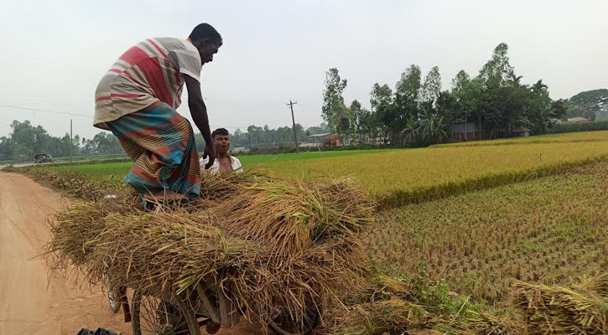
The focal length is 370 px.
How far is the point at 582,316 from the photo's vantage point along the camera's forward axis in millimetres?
1287

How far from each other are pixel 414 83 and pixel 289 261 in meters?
45.5

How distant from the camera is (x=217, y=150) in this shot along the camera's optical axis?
3.78 meters

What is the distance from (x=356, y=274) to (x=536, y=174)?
11082mm

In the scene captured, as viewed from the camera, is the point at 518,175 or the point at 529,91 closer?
the point at 518,175

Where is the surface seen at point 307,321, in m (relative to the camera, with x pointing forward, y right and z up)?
(2.48, 0.02, -1.02)

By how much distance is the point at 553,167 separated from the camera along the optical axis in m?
11.8

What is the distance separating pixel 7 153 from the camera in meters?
67.0

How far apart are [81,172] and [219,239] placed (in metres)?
20.7

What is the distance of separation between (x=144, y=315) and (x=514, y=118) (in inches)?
1601

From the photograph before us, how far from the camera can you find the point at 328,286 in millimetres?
1972

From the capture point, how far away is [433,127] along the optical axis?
1419 inches

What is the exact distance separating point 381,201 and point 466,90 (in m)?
36.4

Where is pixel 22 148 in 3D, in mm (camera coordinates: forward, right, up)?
(61250, -46193, 3093)

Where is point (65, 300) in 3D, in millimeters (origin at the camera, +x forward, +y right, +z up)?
(3750, -2390, -1334)

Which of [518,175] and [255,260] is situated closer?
[255,260]

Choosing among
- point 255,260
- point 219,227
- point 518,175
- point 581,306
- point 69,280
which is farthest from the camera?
point 518,175

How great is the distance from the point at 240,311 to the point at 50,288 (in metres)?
3.33

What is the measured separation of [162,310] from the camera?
2.35 m

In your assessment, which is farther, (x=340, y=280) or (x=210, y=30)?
(x=210, y=30)

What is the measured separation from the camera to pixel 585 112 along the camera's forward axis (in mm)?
78875

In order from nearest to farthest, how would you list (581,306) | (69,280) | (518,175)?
(581,306), (69,280), (518,175)

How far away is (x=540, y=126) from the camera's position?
39406 mm
